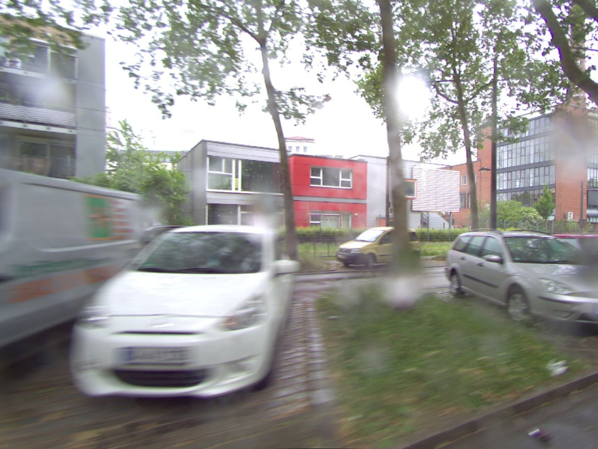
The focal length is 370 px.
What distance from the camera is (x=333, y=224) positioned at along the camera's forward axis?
1235 inches

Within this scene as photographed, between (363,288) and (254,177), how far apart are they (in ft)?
116

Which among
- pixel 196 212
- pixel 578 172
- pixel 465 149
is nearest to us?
pixel 465 149

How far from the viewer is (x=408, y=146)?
5613 mm

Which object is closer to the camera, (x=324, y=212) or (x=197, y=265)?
(x=197, y=265)

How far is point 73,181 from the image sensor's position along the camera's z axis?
23465 mm

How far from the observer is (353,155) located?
107ft

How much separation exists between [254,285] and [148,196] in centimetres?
1837

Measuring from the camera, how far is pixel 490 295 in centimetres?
651

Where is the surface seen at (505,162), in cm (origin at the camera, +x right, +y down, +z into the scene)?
(3220, -934, 5581)

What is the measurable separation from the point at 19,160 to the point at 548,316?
2478cm

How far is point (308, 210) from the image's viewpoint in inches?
1186

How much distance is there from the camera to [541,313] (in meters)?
5.04

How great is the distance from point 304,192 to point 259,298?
87.1 feet

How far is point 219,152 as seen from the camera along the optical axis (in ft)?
94.6

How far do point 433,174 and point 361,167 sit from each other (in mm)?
8591

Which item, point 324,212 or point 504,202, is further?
point 504,202

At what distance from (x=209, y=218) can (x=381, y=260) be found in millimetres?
24249

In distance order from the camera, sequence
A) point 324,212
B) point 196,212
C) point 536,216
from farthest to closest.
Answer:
point 536,216 → point 324,212 → point 196,212

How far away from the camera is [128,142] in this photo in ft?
109

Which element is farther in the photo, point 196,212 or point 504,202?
point 504,202

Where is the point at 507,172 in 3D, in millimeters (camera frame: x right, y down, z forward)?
(34222, -8163, 58554)

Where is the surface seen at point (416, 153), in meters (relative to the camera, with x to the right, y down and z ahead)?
(7.42, -4.31, 22.80)
